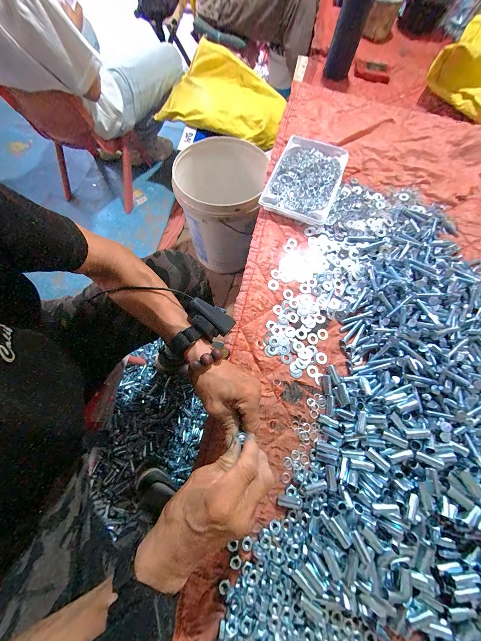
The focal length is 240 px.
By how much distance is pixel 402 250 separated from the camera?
47.7 cm

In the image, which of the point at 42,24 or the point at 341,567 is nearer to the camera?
the point at 341,567

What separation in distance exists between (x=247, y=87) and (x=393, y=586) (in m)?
1.26

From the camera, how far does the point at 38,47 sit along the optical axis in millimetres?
537

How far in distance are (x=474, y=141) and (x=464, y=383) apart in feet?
1.93

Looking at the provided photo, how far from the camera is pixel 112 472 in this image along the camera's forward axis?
0.71 m

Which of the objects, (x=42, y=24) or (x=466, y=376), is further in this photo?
(x=42, y=24)

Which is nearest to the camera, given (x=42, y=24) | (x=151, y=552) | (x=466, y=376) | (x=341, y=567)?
(x=151, y=552)

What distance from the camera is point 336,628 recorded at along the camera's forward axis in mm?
313

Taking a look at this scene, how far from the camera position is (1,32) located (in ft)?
1.64

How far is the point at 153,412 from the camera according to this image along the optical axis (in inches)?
29.78

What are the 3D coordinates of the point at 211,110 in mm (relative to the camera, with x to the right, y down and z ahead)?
(-101, -729, 833)

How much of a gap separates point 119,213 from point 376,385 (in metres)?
1.24

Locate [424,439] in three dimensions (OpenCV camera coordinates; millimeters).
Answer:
(266, 172, 347)

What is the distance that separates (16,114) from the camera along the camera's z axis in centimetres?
106.1

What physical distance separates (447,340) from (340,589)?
1.272 ft

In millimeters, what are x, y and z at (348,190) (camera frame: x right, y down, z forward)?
(252, -303, 560)

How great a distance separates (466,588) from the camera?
1.009 feet

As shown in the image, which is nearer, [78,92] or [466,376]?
[466,376]

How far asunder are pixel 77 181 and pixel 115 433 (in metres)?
1.13

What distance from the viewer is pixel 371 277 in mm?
469

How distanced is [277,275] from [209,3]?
110.1cm

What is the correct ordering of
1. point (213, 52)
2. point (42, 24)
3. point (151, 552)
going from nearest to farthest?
point (151, 552) < point (42, 24) < point (213, 52)
